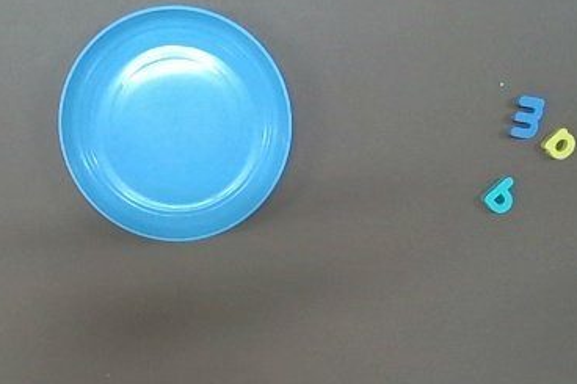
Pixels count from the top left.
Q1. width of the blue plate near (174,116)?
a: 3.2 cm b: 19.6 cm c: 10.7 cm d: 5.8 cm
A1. b

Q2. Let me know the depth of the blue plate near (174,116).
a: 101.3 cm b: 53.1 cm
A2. b

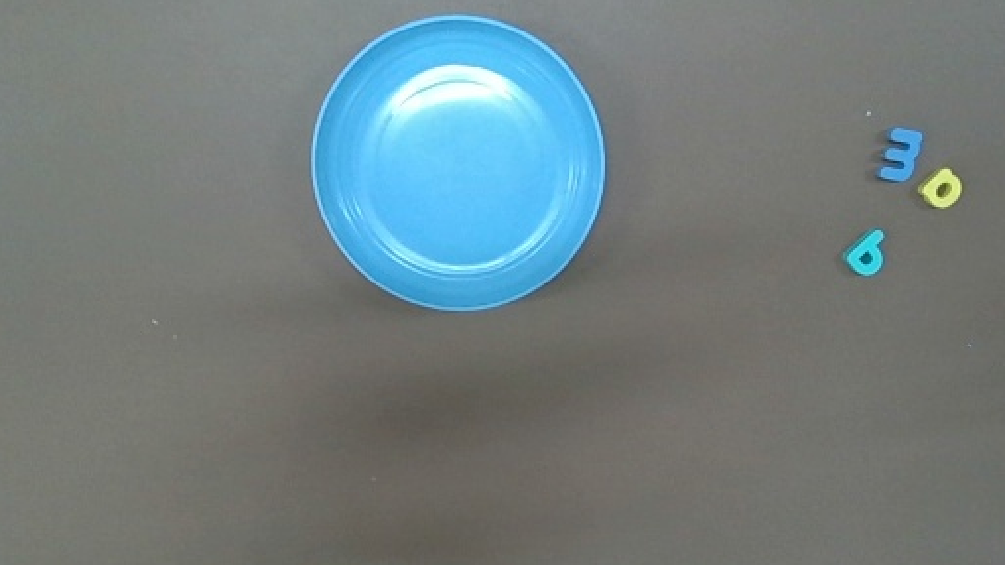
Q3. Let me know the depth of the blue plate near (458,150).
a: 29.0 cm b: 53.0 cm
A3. b

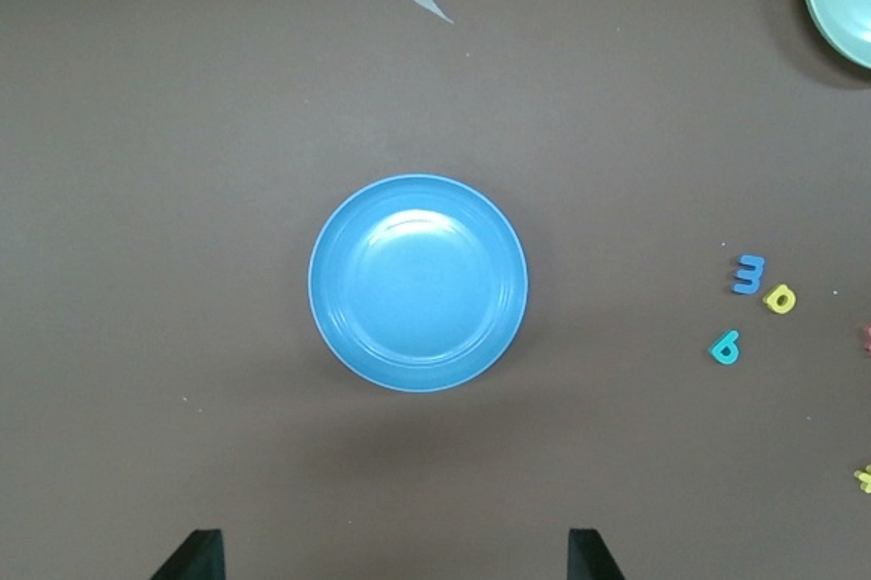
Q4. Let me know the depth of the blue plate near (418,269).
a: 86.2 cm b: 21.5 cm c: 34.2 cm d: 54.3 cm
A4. d

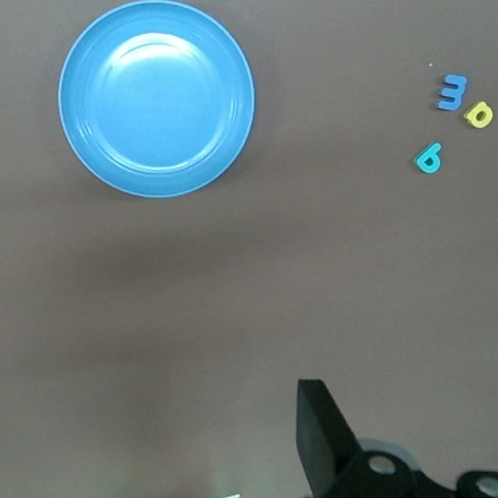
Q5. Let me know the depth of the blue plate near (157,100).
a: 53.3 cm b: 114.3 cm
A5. a

